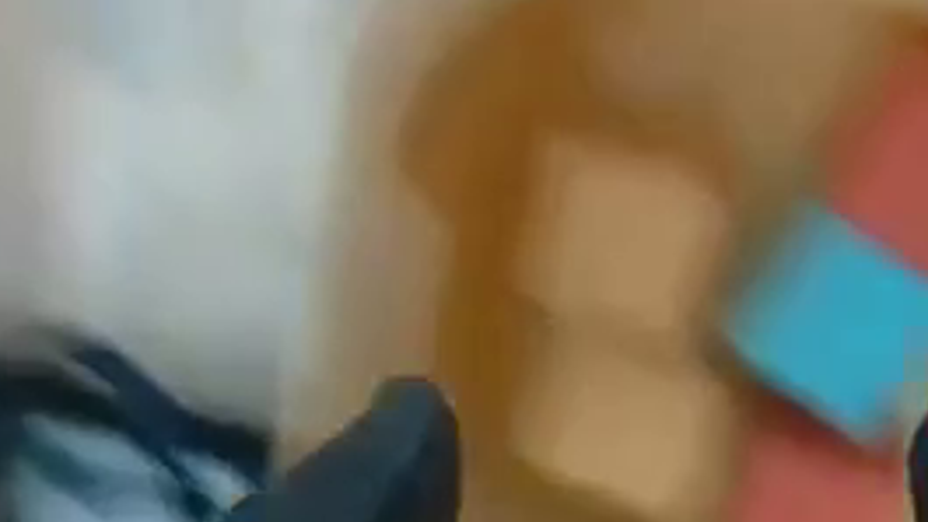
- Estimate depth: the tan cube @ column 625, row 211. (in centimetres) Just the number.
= 22.7
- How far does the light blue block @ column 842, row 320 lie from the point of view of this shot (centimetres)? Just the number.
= 19.7
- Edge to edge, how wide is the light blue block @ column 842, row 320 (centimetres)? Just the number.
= 3.2
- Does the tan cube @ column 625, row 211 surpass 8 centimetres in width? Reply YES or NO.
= NO
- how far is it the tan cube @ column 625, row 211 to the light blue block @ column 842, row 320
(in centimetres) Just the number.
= 5.1
